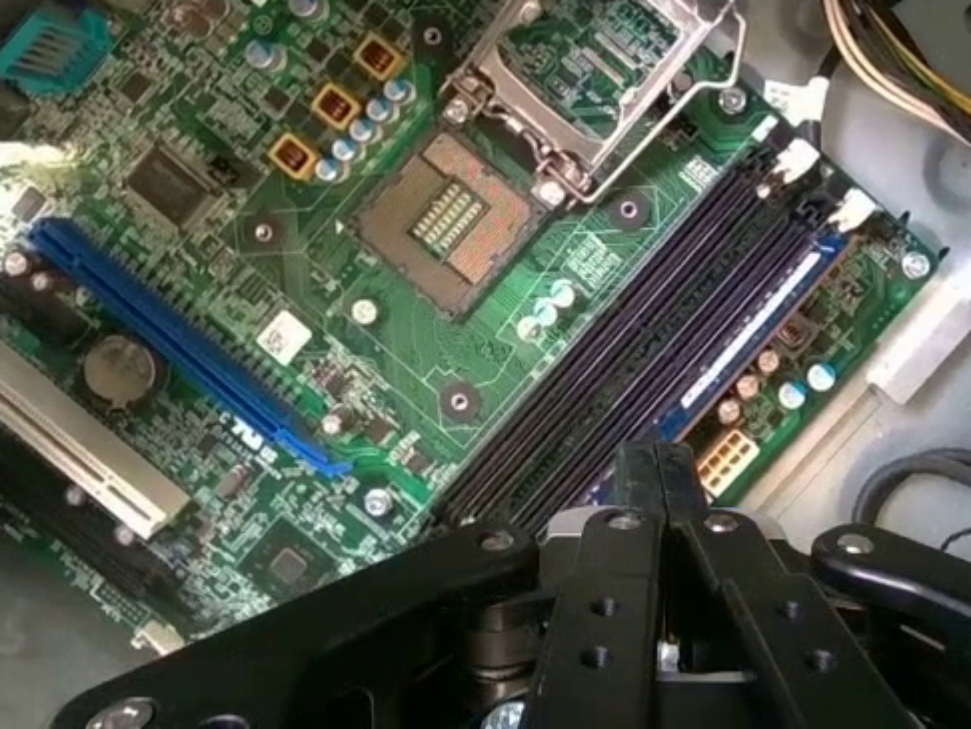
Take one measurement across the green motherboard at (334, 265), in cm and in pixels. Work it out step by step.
True size: about 15.4 cm
Edge pixels: (101, 66), (508, 414)
Size in the image = sqrt((508 - 101)^2 + (414 - 66)^2) = 535 px
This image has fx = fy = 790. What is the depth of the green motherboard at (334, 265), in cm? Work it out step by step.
Distance from the camera = focal length * true size / size in the image = 790 * 15.4 / 535 = 22.7 cm
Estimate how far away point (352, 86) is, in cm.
22.4
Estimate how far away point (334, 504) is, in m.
0.233
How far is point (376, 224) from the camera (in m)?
0.224
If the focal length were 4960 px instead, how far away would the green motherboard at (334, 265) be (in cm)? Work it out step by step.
Distance from the camera = focal length * true size / size in the image = 4960 * 15.4 / 535 = 142.8 cm
